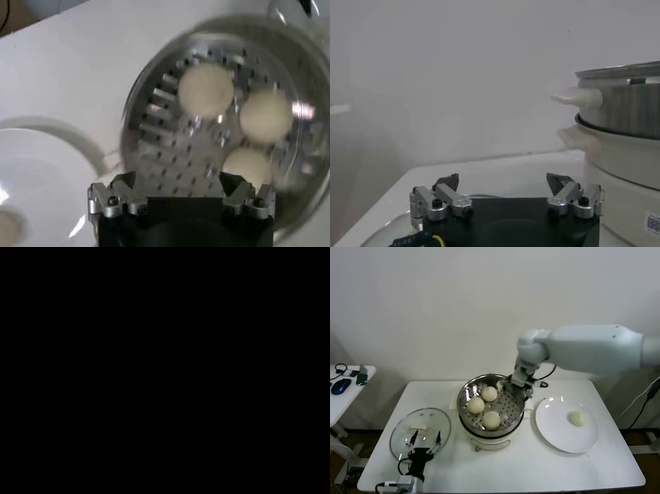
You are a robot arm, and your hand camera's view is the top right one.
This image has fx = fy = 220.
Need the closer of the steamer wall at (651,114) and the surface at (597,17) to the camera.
steamer wall at (651,114)
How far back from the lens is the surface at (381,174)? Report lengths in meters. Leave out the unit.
0.670
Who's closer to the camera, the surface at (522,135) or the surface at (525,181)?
surface at (525,181)
